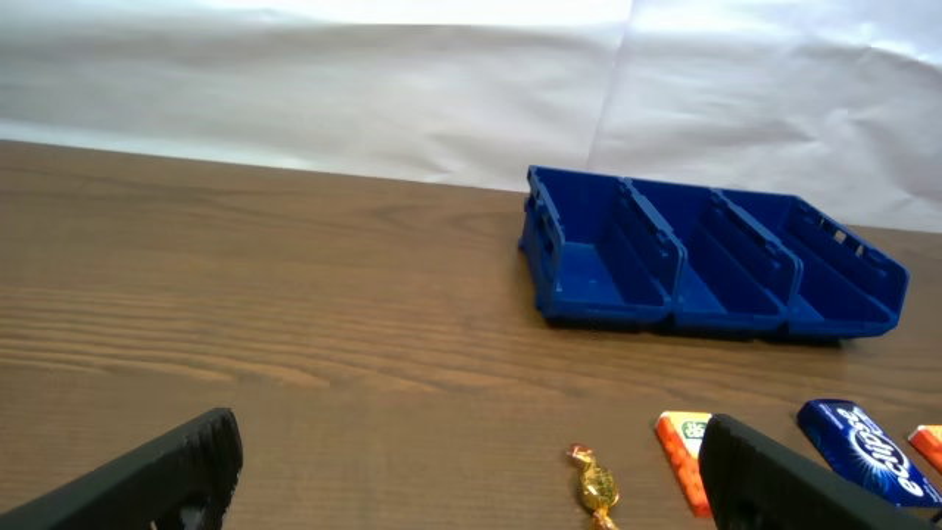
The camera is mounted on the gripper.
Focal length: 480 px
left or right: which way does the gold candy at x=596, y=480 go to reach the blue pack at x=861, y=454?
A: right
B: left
A
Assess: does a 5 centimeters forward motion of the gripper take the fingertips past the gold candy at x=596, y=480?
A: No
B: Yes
A
